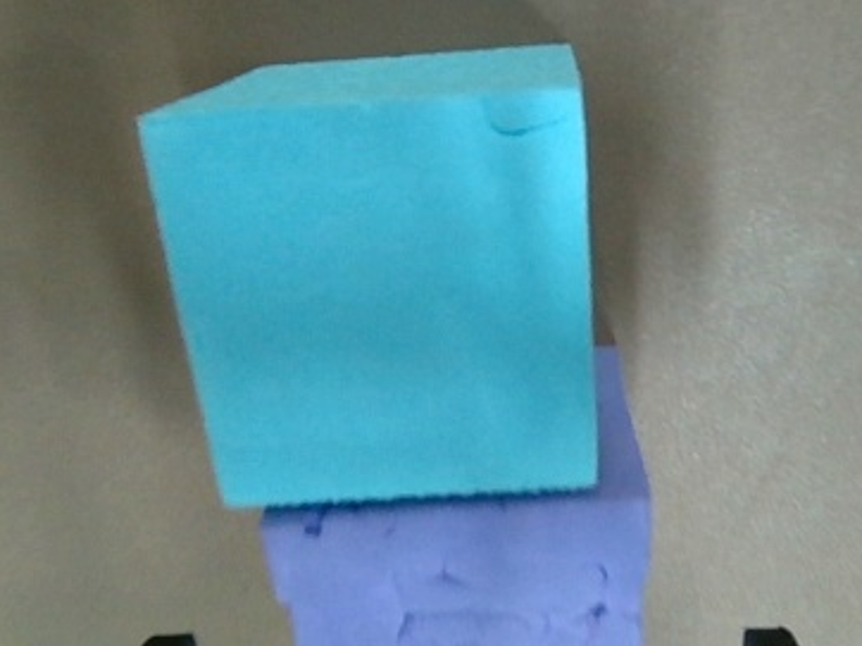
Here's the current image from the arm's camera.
If you slide a card upward over the picture from the bottom, which of the purple cube near (465,635) or the blue cube near (375,280) disappears later? the blue cube
If rows were numbered upward starting from the bottom edge, which of the blue cube near (375,280) or the purple cube near (465,635) would be in a lower-numbered row? the purple cube
